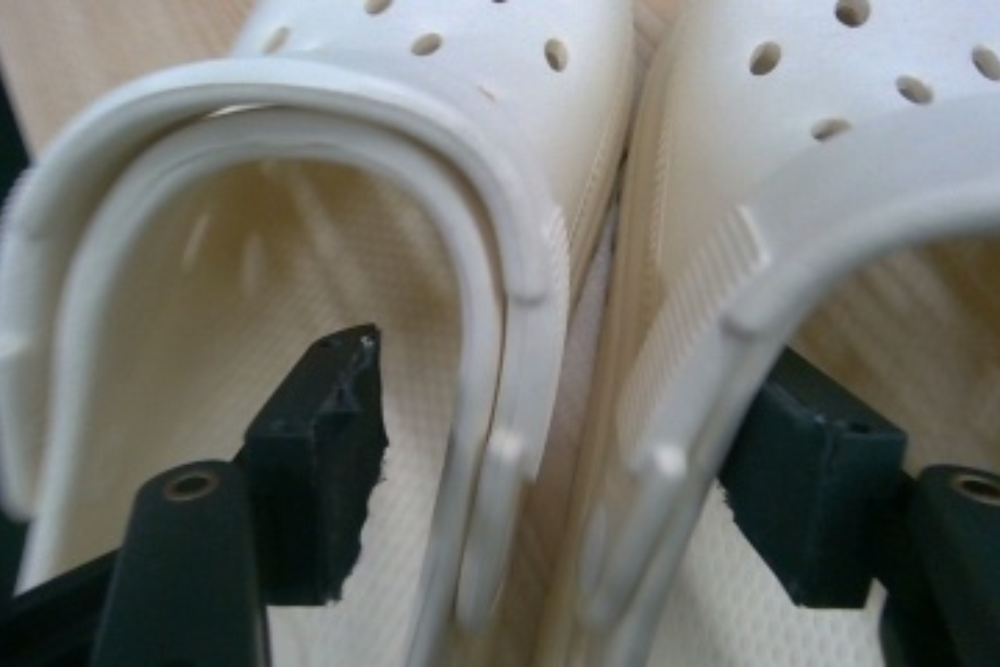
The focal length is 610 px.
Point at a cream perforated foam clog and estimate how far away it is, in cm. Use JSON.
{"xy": [437, 215], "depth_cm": 7.5}
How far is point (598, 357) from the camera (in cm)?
16.1
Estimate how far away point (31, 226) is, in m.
0.087
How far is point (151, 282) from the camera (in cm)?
11.2
